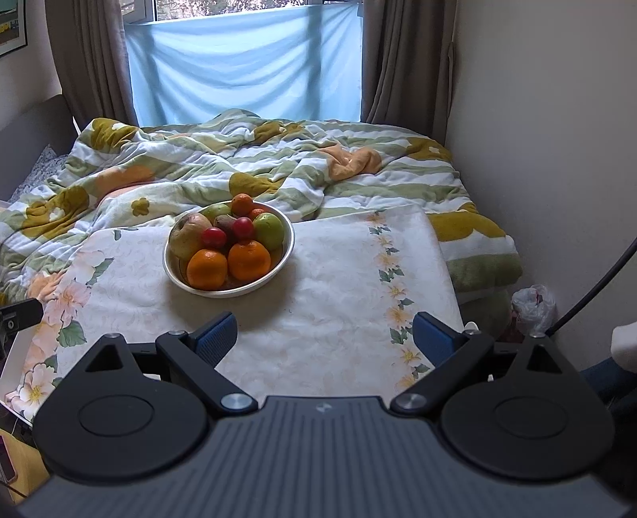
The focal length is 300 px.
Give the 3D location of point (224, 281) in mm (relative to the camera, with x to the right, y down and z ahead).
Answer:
(-123, 43, 356)

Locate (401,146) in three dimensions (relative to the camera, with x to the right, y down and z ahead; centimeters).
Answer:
(29.6, -37.6, 104.3)

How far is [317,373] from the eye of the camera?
0.299 meters

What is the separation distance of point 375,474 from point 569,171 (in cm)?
82.2

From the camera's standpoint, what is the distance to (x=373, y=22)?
1.016 m

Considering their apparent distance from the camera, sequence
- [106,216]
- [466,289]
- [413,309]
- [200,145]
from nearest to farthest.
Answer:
[413,309] → [466,289] → [106,216] → [200,145]

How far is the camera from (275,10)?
1081 millimetres

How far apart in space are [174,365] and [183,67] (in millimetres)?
1669

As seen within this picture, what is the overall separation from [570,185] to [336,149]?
74.5 cm

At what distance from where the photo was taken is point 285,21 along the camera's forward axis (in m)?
1.127

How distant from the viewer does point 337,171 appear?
0.907m

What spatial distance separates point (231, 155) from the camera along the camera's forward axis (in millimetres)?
1050

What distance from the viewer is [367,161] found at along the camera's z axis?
954mm

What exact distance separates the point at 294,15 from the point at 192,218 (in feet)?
4.272

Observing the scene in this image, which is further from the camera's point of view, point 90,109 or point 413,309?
point 90,109

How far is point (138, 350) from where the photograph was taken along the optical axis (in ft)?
0.254

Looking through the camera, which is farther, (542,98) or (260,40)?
(260,40)
